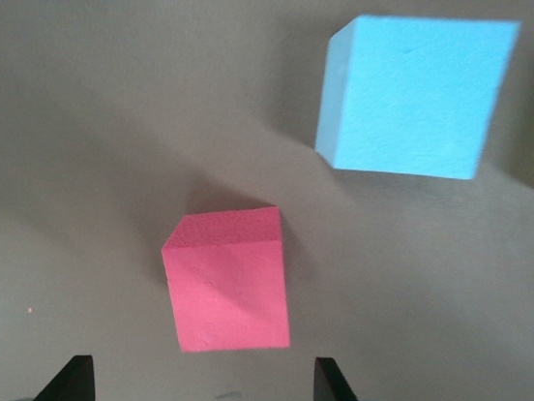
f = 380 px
Q: Which one, the pink block located at column 222, row 256 or the light blue block located at column 412, row 84, is not the leftmost of the two?
A: the light blue block
Q: From the camera's view, which side of the pink block located at column 222, row 256 faces away from the light blue block located at column 412, row 84, right or left, so a sideways reach there won't hit the light blue block located at column 412, row 84?
A: left
Q: If the picture were mirrored top-to-bottom, would the pink block located at column 222, row 256 then sit nearer the top edge than the light blue block located at column 412, row 84?
A: yes
